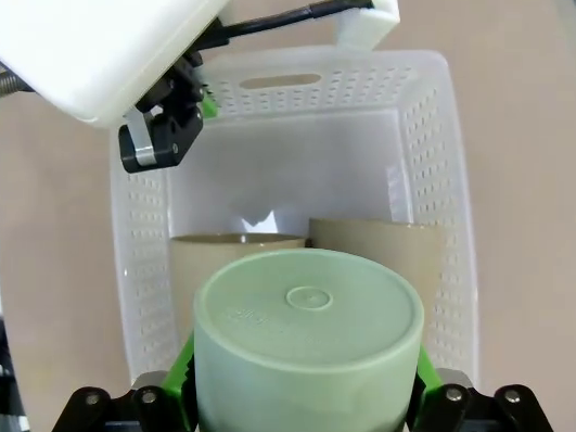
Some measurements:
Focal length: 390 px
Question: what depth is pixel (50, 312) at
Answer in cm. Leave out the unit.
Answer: 29

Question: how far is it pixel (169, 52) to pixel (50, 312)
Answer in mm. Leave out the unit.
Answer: 311

